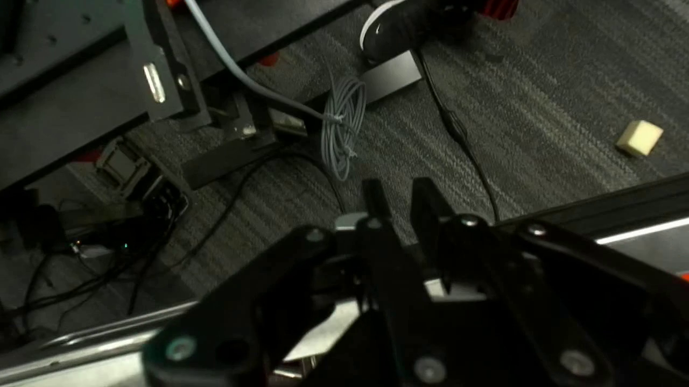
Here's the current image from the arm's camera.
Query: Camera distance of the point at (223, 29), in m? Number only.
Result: 0.286
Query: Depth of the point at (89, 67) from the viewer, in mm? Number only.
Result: 309
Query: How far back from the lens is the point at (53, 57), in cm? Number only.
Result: 29.6
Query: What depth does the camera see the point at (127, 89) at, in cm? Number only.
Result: 30.8
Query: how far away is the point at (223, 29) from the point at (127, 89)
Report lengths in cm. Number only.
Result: 9.2
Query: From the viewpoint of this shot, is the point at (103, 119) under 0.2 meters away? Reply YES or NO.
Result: NO.
